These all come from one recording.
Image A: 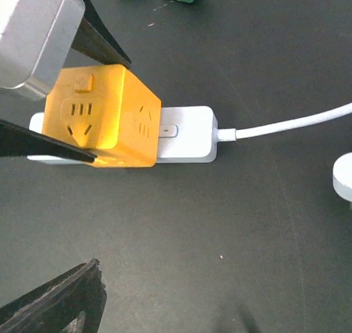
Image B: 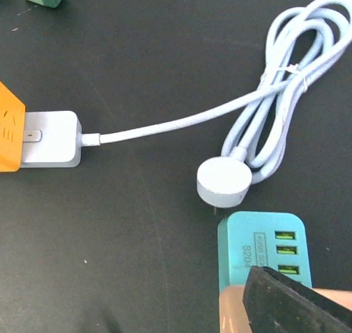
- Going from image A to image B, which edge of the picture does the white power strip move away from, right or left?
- right
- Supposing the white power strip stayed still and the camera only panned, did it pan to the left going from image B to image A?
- yes
